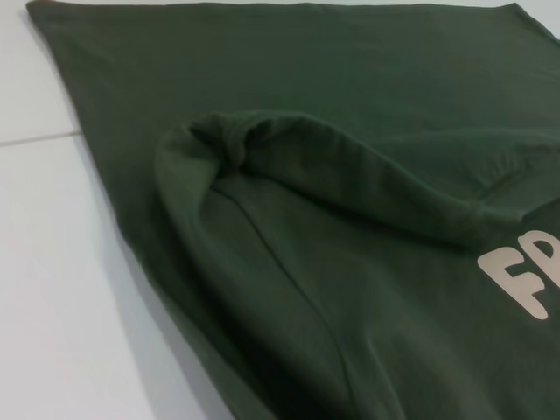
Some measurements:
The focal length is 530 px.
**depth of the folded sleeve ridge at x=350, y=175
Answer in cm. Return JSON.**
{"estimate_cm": 28.8}

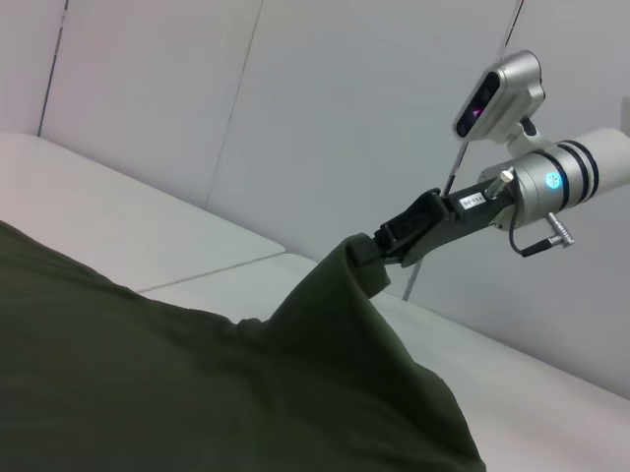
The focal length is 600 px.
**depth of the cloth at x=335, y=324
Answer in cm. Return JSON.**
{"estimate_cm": 51.8}

